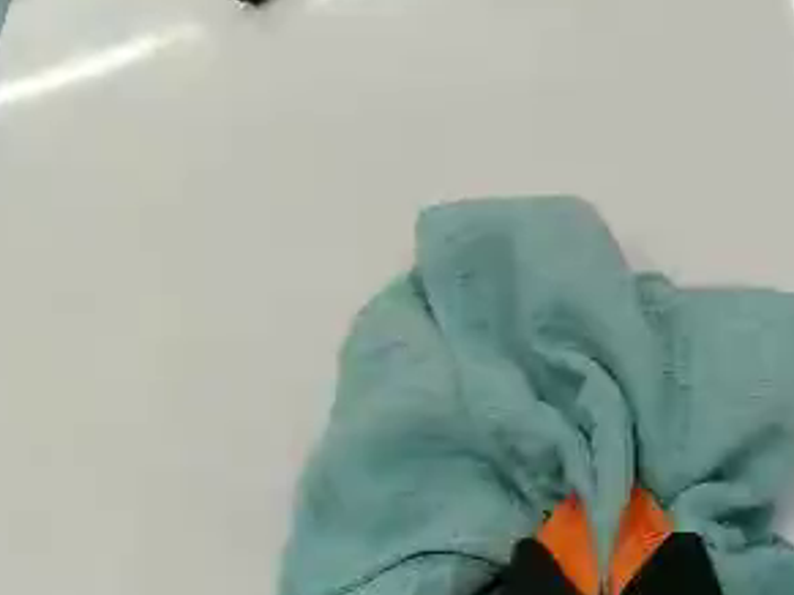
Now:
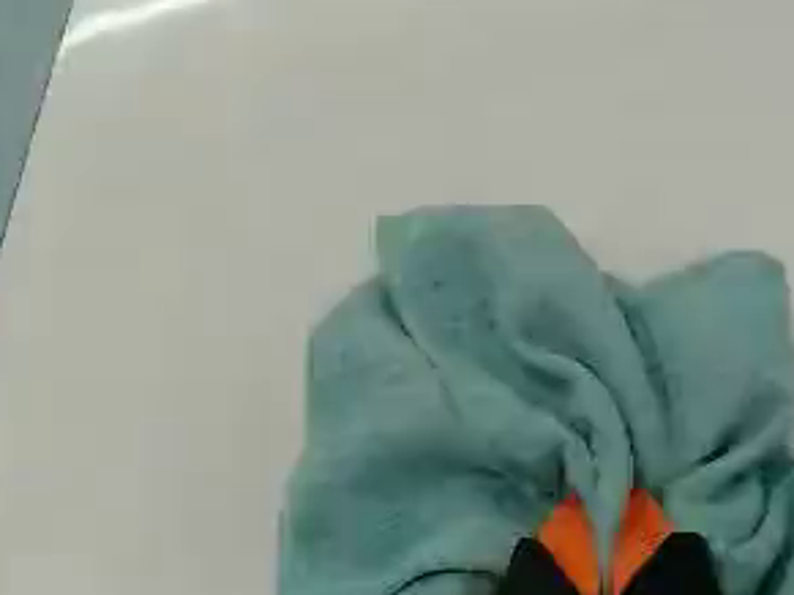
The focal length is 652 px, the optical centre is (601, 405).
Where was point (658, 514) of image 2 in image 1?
moved
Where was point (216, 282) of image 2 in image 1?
[101, 400]
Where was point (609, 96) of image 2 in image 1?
[504, 187]
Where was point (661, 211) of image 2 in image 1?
hidden
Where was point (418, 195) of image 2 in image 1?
[309, 298]
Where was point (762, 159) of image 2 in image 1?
[655, 250]
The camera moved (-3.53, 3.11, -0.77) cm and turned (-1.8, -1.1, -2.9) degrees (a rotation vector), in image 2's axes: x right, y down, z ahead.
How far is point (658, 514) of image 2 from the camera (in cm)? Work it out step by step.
Match in image 1: it moved, so can't triangulate
Estimated depth ~ 16.8 cm
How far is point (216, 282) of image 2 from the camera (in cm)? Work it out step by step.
Match in image 1: (101, 400)
Lens distortion: small
Without the rotation = (101, 400) rotated by (1.8, 1.1, 2.9) degrees = (121, 355)
Disparity in x = 121 - 216 = -95 px
Pixels from centre = 121 - 601 = -480 px
Depth = (focal length * move right - pixels from centre * move ahead) / disparity = (652 * (-3.53) - (-480) * (-0.77)) / (-95) = (-2301.56 - 369.6) / (-95) = -2671.16 / (-95) = 28.1 cm
